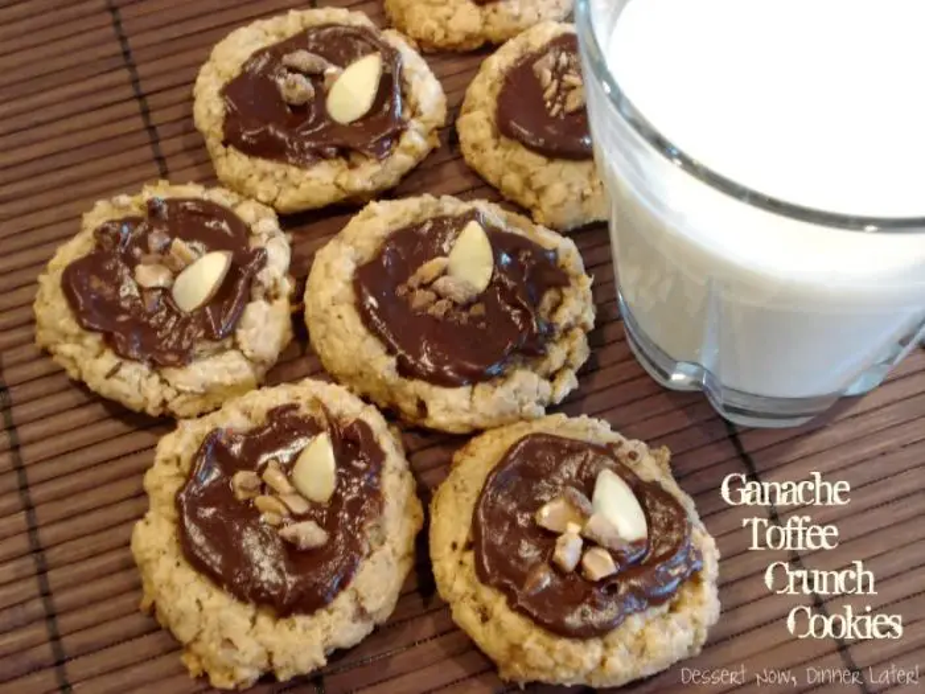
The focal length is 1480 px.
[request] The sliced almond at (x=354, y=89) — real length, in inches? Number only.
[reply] 0.8
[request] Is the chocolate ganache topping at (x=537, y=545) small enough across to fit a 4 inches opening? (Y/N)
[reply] Y.
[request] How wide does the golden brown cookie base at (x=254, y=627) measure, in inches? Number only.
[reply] 2.6
